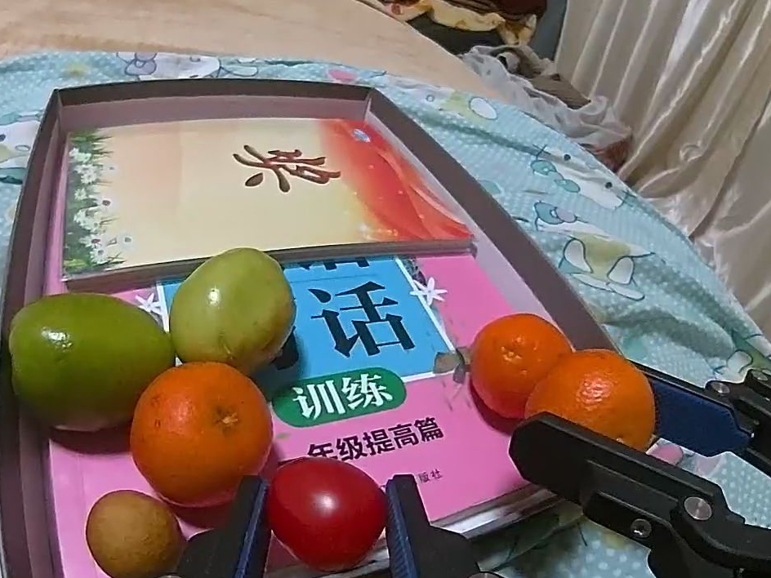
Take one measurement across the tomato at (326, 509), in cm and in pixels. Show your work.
Physical size ≈ 2.6 cm
Edge pixels: (326, 457), (326, 571)
Apparent size = 571 - 457 = 114 px
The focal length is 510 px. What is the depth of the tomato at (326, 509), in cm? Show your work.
Depth = focal length · physical size / apparent size = 510 · 2.6 / 114 = 11.6 cm
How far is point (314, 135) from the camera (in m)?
0.29
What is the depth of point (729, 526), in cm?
7.4
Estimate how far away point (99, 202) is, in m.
0.21
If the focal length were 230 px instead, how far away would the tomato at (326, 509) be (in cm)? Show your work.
Depth = focal length · physical size / apparent size = 230 · 2.6 / 114 = 5.2 cm
